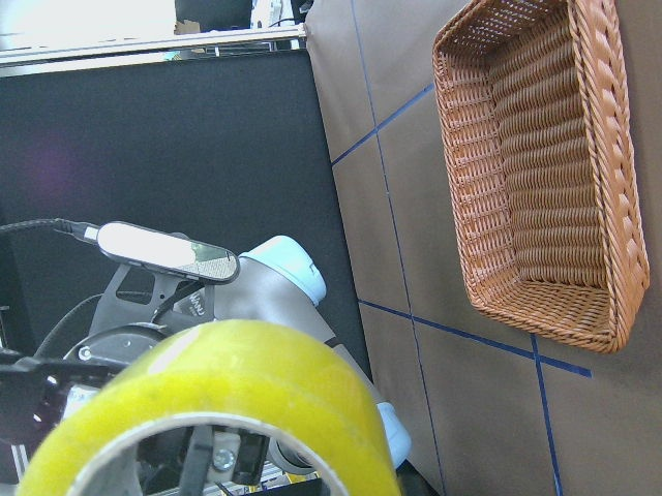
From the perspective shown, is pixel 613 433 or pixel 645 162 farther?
pixel 613 433

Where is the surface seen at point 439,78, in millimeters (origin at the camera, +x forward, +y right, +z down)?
(581, 130, -205)

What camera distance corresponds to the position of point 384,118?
3.099ft

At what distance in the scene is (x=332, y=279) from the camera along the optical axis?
1.403 m

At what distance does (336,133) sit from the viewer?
128.0 cm

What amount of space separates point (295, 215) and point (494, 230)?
2.777 feet

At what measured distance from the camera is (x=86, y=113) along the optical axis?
126.0cm

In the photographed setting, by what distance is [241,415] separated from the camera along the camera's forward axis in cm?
11.7

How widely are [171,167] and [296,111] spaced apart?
38.6 centimetres

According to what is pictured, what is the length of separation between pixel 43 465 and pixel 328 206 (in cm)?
129.8

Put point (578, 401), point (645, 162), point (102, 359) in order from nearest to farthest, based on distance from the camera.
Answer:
1. point (102, 359)
2. point (645, 162)
3. point (578, 401)

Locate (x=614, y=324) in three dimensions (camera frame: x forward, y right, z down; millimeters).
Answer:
(394, 233, 65)

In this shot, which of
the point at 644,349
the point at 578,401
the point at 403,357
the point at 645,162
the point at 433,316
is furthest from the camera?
the point at 403,357

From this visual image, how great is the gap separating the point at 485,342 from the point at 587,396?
0.204 meters

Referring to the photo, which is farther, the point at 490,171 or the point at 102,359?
the point at 490,171

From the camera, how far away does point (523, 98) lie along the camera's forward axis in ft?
1.719

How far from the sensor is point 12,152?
1.224 meters

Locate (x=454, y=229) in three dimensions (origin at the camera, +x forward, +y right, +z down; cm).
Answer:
(75.6, 19.3, -2.6)

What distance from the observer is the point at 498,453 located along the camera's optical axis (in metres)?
0.758

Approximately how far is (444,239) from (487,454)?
1.197 ft

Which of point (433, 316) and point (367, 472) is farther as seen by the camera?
point (433, 316)

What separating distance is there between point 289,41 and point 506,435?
1.154 meters

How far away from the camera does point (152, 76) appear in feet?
4.241
